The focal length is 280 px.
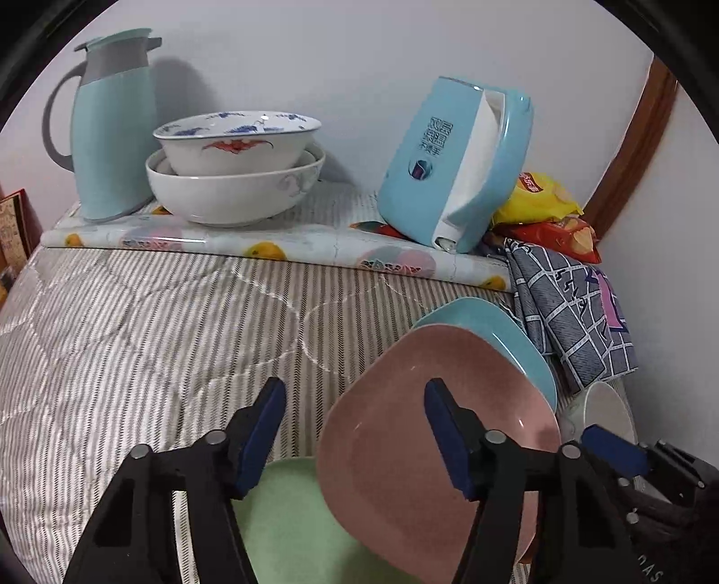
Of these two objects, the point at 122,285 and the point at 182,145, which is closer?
the point at 182,145

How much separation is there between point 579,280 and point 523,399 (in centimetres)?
23.9

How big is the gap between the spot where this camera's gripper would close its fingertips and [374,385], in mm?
19

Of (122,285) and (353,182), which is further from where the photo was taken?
(353,182)

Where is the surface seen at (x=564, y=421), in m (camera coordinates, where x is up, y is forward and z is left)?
(-0.095, 0.175, -0.181)

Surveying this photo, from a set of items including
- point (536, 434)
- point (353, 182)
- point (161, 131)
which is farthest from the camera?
point (353, 182)

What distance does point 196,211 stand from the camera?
0.652 feet

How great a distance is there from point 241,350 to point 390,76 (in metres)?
0.372

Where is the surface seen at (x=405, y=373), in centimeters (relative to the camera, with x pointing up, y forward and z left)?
(-3.6, 16.1, -3.0)

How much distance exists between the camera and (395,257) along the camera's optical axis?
0.255m

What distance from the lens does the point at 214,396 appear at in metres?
0.163

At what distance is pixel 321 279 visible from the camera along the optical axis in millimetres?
248

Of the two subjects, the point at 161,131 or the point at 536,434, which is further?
the point at 161,131

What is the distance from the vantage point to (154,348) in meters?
0.168

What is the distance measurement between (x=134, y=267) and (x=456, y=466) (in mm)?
292

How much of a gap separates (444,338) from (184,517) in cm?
20.0

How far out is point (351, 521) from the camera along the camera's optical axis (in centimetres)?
8.8

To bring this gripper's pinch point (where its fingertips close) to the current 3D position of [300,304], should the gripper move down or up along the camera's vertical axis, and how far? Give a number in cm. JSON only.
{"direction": "up", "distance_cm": 4.1}

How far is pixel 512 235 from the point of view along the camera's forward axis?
354 millimetres

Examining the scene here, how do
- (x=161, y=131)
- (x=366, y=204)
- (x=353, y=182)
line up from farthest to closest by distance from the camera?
(x=353, y=182) → (x=366, y=204) → (x=161, y=131)

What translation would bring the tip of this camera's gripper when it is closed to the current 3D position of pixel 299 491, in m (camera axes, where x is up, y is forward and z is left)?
(-0.069, 0.002, 0.032)

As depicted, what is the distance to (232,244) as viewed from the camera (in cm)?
22.6

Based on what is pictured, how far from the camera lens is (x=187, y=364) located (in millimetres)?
170

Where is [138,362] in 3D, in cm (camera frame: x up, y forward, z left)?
(-3.8, 15.7, 16.2)

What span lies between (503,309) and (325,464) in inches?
10.67

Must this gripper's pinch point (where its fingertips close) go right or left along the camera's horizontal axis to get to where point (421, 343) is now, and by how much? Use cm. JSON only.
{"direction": "right", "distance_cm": 4.0}

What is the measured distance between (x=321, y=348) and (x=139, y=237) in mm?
212
